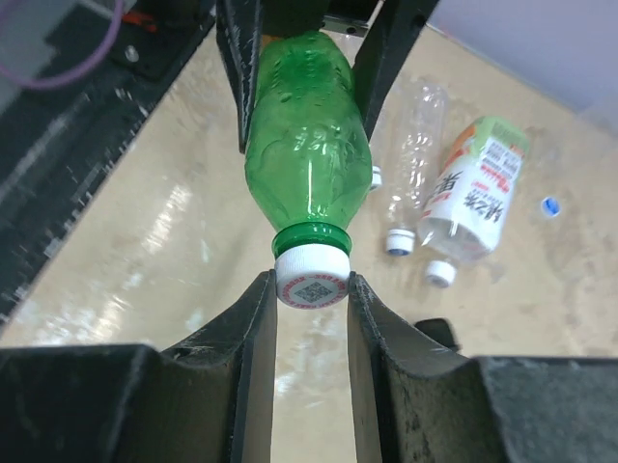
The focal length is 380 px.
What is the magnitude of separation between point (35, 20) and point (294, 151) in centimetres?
42.5

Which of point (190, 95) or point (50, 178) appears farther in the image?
point (190, 95)

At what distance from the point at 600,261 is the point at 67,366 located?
0.673 metres

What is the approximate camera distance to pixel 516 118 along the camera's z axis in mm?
591

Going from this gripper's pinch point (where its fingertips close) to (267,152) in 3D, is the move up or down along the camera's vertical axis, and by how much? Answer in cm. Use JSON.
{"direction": "up", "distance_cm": 5.4}

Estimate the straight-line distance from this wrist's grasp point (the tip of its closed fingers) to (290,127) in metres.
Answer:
0.067

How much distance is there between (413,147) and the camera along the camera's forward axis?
0.497m

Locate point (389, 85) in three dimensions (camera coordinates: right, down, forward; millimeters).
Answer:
(38, -80, 199)

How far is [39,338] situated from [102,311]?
51 mm

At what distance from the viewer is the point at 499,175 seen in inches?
16.96

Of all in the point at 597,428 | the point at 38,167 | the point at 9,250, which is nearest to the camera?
the point at 597,428

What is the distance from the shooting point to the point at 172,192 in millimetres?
391

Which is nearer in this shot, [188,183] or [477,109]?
[188,183]

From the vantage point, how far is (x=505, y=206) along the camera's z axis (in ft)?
1.391

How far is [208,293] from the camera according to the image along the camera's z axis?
0.370 m

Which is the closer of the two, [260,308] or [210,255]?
[260,308]

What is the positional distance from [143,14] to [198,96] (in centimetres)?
11.5

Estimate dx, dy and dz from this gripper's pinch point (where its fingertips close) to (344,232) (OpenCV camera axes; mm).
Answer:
(12, -20, 3)

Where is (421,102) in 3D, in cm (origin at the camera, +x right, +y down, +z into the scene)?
(14.6, -18.8, 52.8)

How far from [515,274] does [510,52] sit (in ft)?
1.339

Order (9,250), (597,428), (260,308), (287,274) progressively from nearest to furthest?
(597,428) → (260,308) → (287,274) → (9,250)

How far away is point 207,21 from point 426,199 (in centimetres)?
34.8

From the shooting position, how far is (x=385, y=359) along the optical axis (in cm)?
3.3

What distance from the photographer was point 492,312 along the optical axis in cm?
46.2

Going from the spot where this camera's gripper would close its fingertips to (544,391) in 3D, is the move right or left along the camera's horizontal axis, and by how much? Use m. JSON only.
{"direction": "right", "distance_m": 0.020}

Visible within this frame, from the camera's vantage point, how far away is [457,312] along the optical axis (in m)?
0.447

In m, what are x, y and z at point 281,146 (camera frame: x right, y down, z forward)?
(-0.015, -0.038, 0.160)
